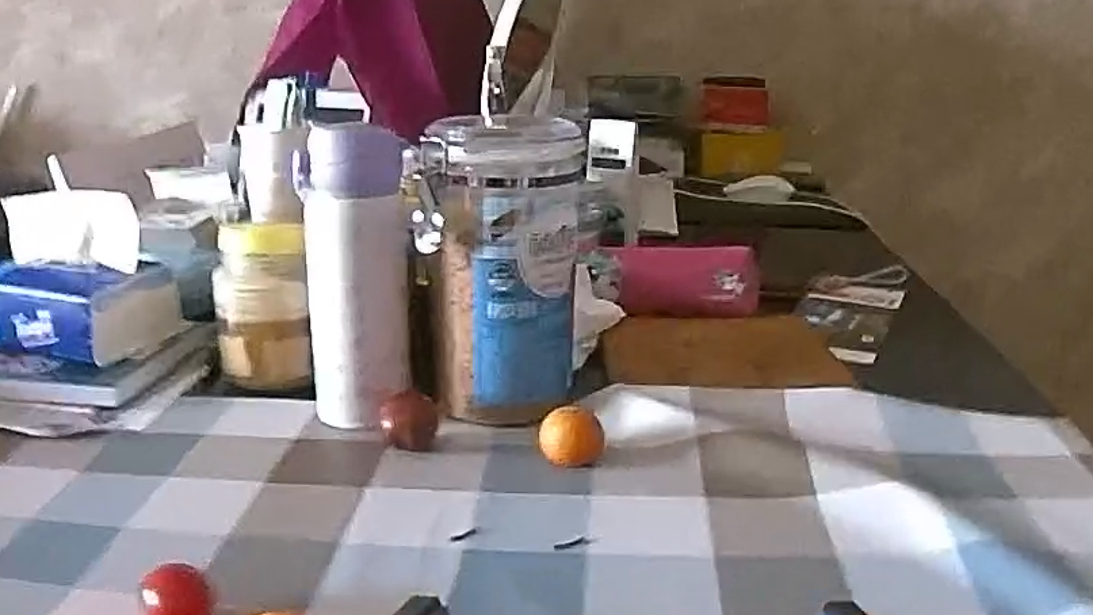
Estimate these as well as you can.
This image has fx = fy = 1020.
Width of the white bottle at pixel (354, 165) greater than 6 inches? No
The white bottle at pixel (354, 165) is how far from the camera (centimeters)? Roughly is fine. 60 centimeters
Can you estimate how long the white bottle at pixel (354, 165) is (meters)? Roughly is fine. 0.20 meters
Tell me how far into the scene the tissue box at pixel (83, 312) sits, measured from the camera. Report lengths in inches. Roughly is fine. 26 inches
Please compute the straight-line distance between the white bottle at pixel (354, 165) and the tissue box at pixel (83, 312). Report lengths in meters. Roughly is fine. 0.26 meters
